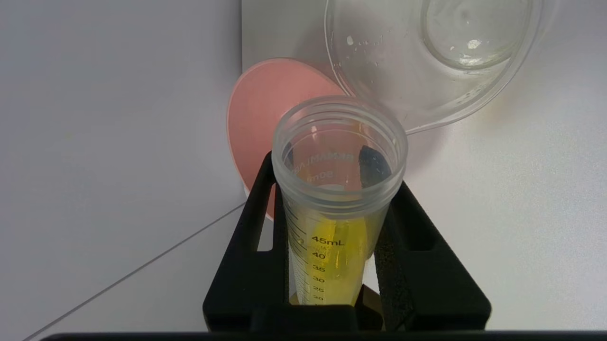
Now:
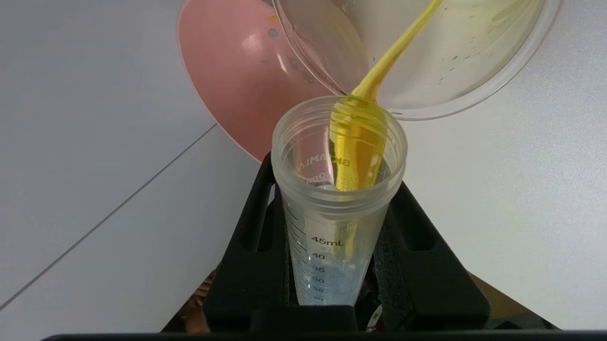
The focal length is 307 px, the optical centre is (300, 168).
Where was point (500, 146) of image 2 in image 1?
[519, 212]
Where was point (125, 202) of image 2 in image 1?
[135, 272]
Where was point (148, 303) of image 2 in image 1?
out of view
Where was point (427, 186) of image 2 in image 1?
hidden
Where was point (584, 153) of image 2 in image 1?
[604, 213]
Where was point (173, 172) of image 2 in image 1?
[187, 250]
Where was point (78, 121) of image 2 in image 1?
[122, 175]
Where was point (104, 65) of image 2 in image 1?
[158, 131]
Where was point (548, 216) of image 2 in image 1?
[589, 295]
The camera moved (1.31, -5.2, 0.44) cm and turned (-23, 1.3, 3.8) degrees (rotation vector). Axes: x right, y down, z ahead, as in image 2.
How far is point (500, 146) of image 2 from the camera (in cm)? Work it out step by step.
Same point in image 1: (519, 212)
Lens distortion: small
Corrected for the turn = (519, 212) rotated by (23, -1.3, -3.8) degrees = (514, 72)
Parallax in y = 72 - 146 = -74 px
Pixels from centre = 72 - 168 = -96 px
Depth = (focal length * move down - pixels from centre * move ahead) / parallax = (307 * (-5.2) - (-96) * 0.44) / (-74) = (-1596.4 - (-42.24)) / (-74) = -1554.16 / (-74) = 21.0 cm
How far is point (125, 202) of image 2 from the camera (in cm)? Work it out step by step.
Same point in image 1: (135, 272)
Lens distortion: small
Corrected for the turn = (135, 272) rotated by (23, -1.3, -3.8) degrees = (139, 156)
Parallax in y = 156 - 202 = -46 px
Pixels from centre = 156 - 168 = -12 px
Depth = (focal length * move down - pixels from centre * move ahead) / parallax = (307 * (-5.2) - (-12) * 0.44) / (-46) = (-1596.4 - (-5.28)) / (-46) = -1591.12 / (-46) = 34.6 cm
